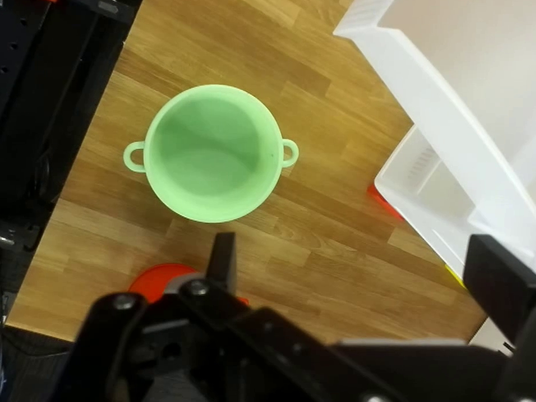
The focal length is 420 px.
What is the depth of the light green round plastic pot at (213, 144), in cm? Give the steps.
True size ~ 15.7 cm
Edges: (164, 203), (262, 104)
Apparent size = sqrt((262 - 164)**2 + (203 - 104)**2) = 139 px
Depth = focal length * true size / apparent size = 420 * 15.7 / 139 = 47.4 cm
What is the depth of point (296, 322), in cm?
63.8
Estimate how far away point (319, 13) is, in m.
0.506
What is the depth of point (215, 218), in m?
0.489
